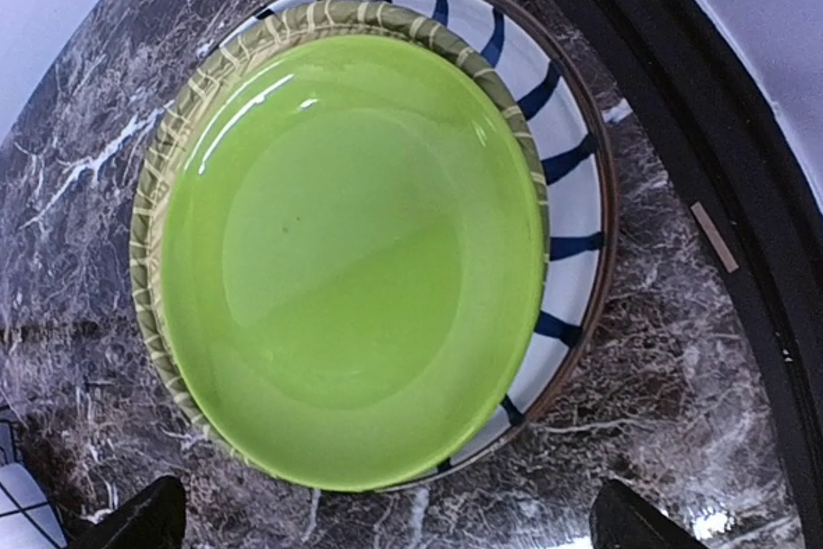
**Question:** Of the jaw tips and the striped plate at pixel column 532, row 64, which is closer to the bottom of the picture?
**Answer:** the jaw tips

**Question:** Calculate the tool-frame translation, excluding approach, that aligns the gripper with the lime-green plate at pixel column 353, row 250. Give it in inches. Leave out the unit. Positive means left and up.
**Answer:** 0.5, 1.1

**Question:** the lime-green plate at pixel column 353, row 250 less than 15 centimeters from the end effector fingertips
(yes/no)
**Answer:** yes

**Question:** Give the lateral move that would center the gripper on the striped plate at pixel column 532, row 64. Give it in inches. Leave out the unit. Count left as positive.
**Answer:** -1.8

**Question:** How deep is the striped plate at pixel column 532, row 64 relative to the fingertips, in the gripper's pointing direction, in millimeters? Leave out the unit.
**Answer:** 93

